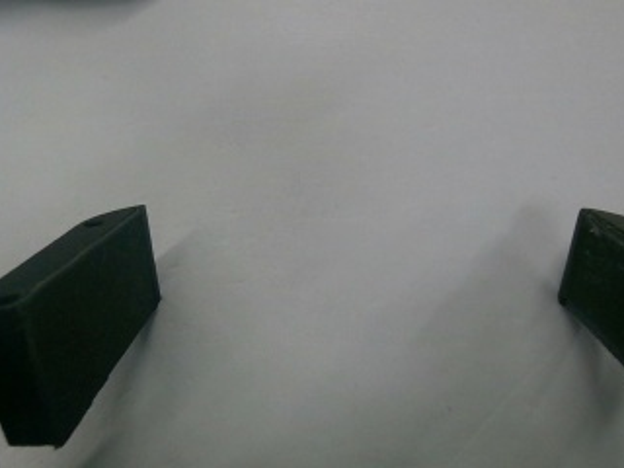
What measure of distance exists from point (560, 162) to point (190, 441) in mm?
115

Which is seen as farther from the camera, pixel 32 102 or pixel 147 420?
pixel 32 102

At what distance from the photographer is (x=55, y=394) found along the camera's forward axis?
0.062 m

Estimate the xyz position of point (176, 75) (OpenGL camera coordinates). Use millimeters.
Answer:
(-40, 47, -127)

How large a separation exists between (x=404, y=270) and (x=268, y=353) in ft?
0.123

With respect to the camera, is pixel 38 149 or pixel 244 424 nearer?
pixel 244 424

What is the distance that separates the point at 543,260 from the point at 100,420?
4.22 inches

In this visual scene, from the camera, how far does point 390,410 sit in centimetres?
8.9

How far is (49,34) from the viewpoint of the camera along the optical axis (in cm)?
13.4

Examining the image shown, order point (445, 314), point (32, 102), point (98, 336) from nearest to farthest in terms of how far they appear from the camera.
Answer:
point (98, 336), point (445, 314), point (32, 102)

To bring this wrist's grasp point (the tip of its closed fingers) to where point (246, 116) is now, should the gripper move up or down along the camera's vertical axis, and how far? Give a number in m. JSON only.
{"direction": "up", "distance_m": 0.035}

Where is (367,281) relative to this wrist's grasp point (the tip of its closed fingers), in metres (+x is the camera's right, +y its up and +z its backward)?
(-0.002, -0.009, 0.010)

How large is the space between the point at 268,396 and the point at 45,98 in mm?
105

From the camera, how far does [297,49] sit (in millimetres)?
130

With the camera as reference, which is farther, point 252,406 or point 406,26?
point 406,26

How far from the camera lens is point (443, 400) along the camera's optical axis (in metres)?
0.090

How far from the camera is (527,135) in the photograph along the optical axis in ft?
0.383

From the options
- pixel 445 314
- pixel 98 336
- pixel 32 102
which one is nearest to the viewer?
pixel 98 336

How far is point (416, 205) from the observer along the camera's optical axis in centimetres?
10.8

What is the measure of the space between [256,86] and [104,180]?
0.049 m

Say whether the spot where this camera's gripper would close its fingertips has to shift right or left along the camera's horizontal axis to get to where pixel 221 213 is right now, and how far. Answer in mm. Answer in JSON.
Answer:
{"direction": "left", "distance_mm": 38}

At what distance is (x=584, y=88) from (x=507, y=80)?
0.076ft

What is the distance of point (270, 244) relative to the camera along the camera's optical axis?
0.105 meters

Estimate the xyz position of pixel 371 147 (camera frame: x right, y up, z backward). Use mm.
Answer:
(16, 24, -116)

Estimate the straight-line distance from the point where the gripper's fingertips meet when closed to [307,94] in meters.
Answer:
0.047

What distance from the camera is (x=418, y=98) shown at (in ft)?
0.402

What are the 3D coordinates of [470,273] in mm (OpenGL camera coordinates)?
(39, -10, -101)
